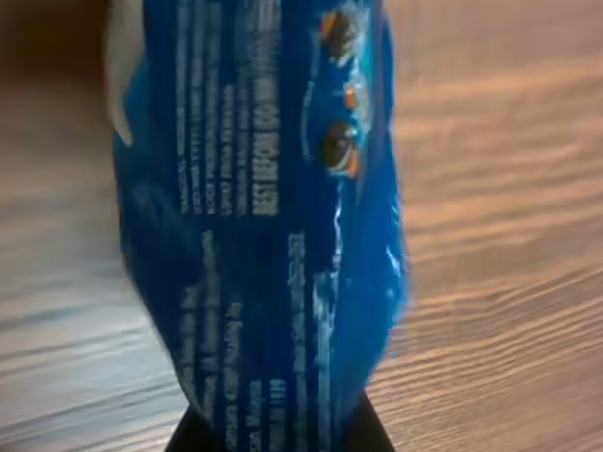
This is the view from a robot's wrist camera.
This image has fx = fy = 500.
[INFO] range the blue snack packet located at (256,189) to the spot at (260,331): 1.9 centimeters
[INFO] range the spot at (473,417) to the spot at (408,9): 15.3 centimeters
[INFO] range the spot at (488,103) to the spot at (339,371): 10.0 centimeters
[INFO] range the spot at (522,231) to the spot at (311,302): 12.0 centimeters
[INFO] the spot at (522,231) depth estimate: 16.3 centimeters
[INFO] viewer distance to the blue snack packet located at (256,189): 6.5 centimeters
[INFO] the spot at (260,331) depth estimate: 6.5 centimeters
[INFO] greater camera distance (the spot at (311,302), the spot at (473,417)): The spot at (473,417)
